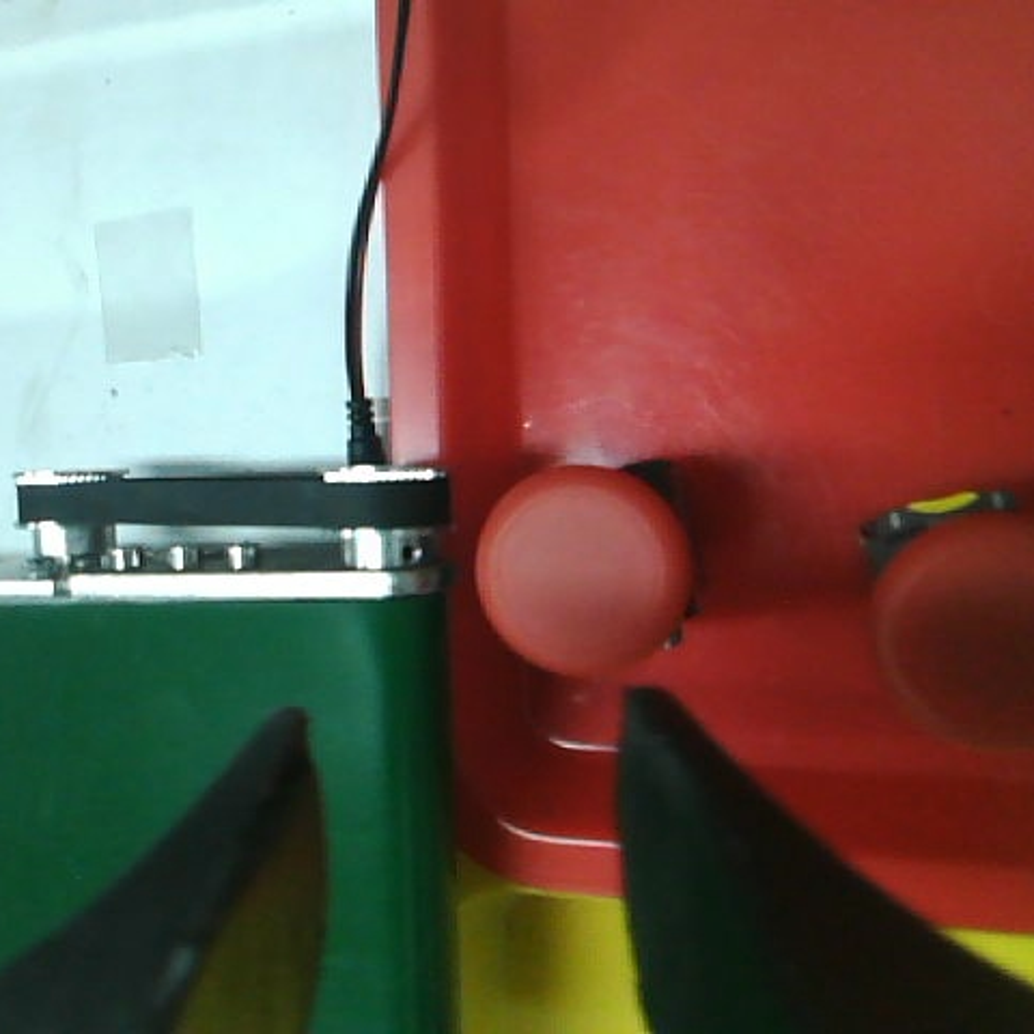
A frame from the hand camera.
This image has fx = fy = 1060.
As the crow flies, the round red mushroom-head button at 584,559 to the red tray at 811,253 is 0.11m.
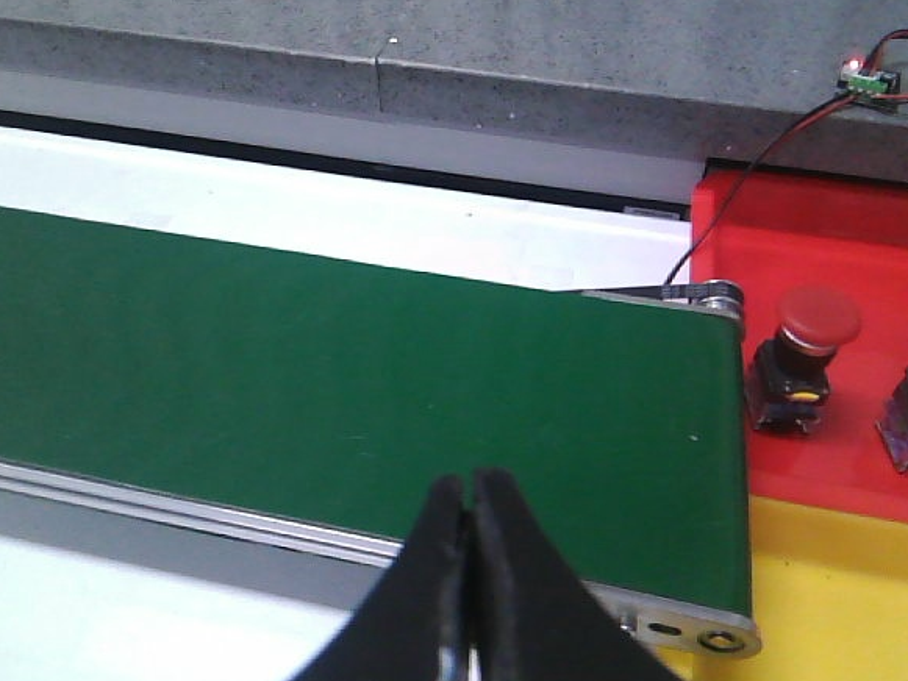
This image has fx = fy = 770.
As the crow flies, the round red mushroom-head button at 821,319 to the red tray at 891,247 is 0.19m.
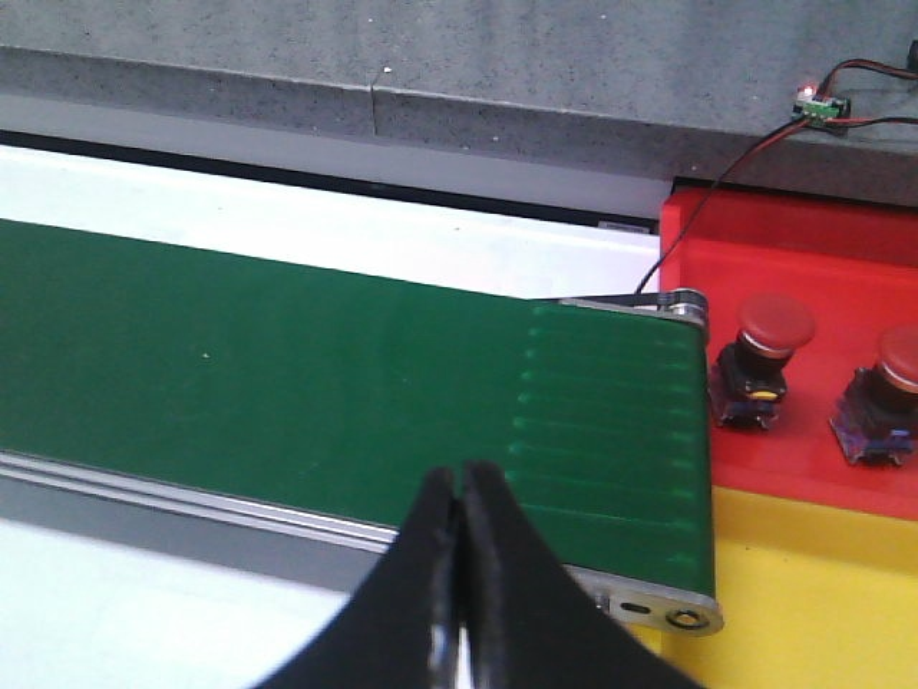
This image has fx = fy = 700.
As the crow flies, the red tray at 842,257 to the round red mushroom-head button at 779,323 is 0.20m.
